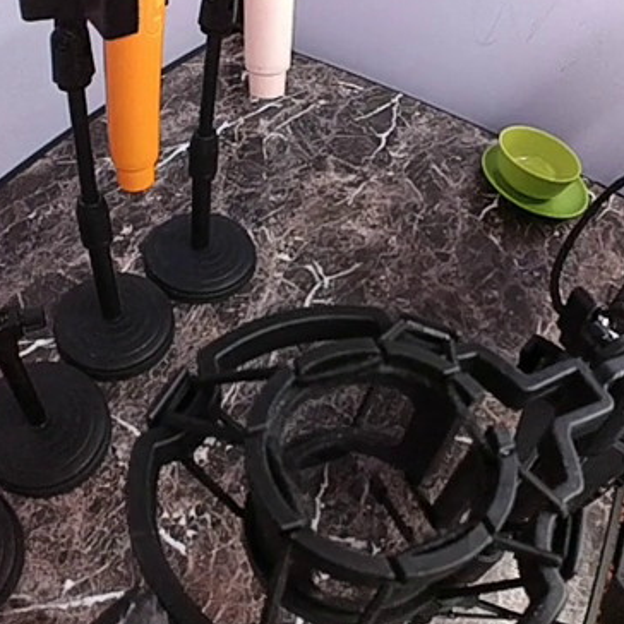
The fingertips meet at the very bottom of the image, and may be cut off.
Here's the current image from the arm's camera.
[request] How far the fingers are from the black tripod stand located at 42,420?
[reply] Looks like 39.0 cm.
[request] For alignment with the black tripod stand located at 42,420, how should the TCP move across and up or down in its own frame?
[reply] Move 25.5 cm left and 14.8 cm down.
